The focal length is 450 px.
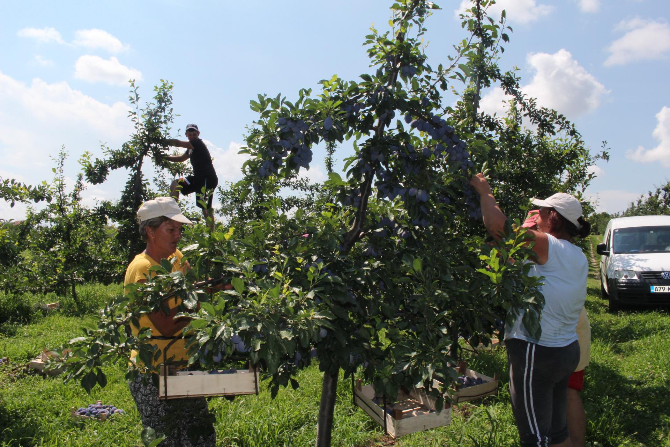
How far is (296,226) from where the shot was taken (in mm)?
1962

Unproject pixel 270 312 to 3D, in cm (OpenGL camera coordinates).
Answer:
(-20, -27, -138)

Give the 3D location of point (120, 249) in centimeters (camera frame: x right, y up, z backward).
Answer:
(-291, -35, -609)

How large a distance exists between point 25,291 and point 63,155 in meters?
2.55

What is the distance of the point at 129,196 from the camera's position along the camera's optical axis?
5.73 m

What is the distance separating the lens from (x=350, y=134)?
7.00 ft

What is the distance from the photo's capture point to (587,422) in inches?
131

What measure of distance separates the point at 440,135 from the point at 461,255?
56 centimetres

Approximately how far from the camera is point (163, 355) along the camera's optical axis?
6.29 feet

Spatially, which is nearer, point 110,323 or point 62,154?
point 110,323

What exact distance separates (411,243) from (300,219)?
540mm

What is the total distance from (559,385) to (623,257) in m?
6.47

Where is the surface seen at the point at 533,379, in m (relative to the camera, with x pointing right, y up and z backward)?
(0.90, -0.71, -2.04)

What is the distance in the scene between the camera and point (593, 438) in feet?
10.6

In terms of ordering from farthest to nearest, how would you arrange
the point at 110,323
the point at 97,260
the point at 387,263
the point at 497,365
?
the point at 97,260
the point at 497,365
the point at 387,263
the point at 110,323

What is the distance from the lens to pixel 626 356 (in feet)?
16.8

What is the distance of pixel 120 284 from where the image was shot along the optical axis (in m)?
7.13

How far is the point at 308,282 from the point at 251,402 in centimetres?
222

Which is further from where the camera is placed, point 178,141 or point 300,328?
point 178,141

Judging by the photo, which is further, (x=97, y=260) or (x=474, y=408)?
(x=97, y=260)

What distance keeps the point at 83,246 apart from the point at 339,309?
699 centimetres

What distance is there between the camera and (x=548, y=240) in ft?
6.70

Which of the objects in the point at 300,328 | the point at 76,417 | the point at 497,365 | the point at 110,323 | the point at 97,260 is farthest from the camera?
the point at 97,260
